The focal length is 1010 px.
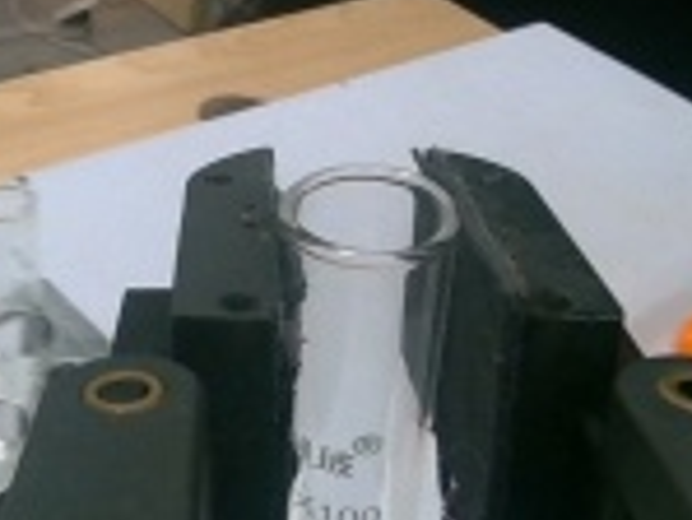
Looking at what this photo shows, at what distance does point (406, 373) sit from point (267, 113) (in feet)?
1.391

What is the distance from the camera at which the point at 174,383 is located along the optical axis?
0.073 m

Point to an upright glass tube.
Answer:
(355, 364)

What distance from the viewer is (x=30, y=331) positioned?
0.805 feet

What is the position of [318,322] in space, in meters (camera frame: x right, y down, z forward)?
(-0.003, 0.005, 0.087)

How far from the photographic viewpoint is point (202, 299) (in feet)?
0.264

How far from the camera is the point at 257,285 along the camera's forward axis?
0.269 ft

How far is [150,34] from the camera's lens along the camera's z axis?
6.492 ft

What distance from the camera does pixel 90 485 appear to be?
0.063m

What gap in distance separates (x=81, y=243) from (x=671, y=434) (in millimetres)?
346

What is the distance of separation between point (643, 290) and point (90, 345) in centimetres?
28.5

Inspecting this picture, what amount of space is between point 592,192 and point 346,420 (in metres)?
0.444

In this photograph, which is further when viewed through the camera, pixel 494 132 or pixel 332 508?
pixel 494 132

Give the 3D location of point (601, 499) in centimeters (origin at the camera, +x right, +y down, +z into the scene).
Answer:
(2.0, 1.9, 8.2)

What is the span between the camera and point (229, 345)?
79mm

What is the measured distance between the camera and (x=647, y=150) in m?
0.566

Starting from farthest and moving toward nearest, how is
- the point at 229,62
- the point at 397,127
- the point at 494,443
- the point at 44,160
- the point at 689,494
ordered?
1. the point at 229,62
2. the point at 397,127
3. the point at 44,160
4. the point at 494,443
5. the point at 689,494

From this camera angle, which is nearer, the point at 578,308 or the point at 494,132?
the point at 578,308
